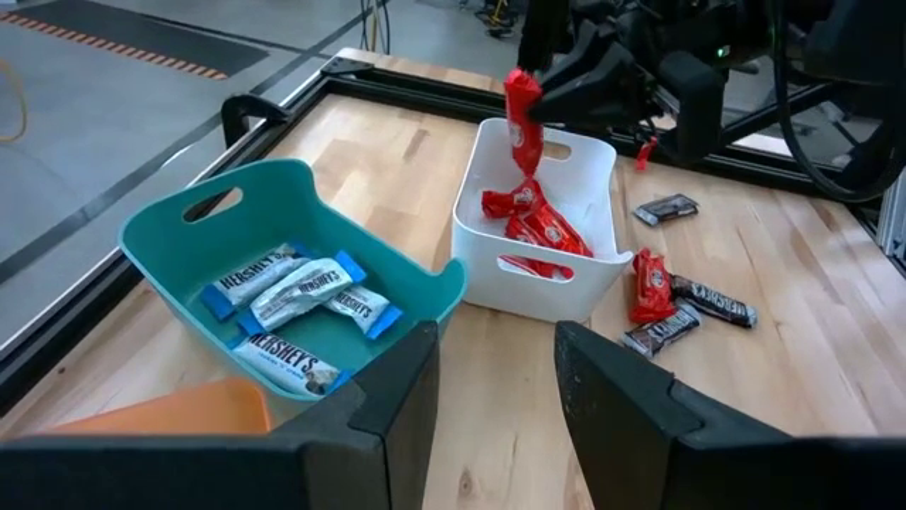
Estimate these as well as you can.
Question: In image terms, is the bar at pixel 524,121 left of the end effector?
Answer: No.

